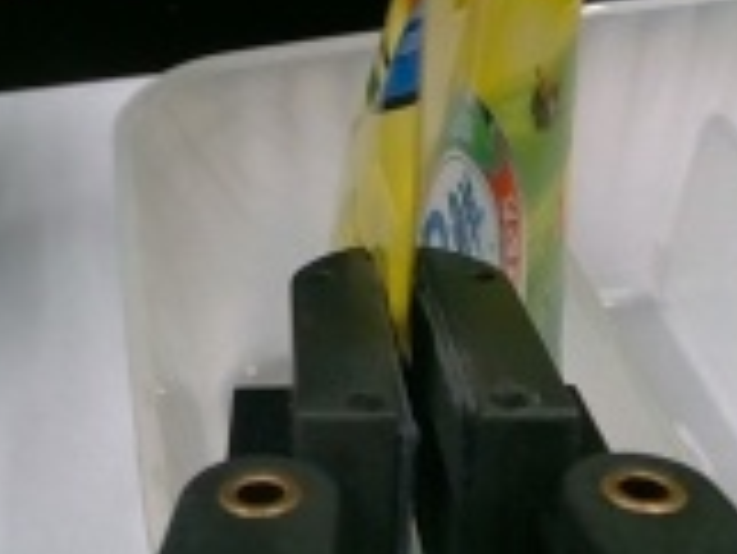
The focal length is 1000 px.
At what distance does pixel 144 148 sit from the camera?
20.9 centimetres

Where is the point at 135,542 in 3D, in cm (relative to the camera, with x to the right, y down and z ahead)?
(-5.6, 6.4, 23.7)

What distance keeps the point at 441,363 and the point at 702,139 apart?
0.660 ft

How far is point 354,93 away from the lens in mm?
235

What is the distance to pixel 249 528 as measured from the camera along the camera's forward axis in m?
0.065

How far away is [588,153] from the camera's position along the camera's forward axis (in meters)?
0.260

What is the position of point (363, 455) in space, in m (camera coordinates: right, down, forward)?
(0.000, 0.014, 0.077)

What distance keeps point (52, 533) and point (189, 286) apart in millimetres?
71

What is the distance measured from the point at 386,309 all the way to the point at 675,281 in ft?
0.672

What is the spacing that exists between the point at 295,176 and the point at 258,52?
0.106 ft

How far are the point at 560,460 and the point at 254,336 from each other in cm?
18.7

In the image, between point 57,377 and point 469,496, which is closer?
point 469,496

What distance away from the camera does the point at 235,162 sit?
0.233 meters

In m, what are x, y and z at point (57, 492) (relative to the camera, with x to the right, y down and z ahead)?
(-0.078, 0.054, 0.247)

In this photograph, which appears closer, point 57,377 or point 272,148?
point 272,148

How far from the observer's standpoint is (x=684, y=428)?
26.1cm

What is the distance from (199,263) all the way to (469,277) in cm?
14.0

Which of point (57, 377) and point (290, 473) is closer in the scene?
point (290, 473)

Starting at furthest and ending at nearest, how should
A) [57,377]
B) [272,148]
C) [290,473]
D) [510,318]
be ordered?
[57,377] → [272,148] → [510,318] → [290,473]

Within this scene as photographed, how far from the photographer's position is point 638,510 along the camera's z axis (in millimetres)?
69

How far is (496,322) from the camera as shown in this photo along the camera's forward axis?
92mm

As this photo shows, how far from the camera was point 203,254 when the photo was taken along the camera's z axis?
0.768ft

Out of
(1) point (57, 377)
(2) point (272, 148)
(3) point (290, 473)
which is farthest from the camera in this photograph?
(1) point (57, 377)
